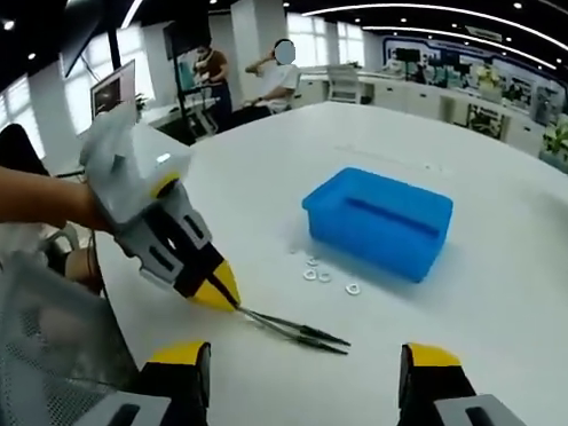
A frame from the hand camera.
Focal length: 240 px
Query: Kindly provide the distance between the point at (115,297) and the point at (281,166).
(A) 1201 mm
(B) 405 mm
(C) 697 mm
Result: (B)
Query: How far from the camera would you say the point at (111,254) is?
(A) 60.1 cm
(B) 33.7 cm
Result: (B)
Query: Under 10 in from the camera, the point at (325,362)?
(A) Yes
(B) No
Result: (A)
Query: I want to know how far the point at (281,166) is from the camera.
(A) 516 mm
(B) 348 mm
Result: (A)
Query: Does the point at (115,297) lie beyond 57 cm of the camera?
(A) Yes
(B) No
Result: (B)
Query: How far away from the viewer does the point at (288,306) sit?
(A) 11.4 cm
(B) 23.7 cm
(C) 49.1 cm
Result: (B)
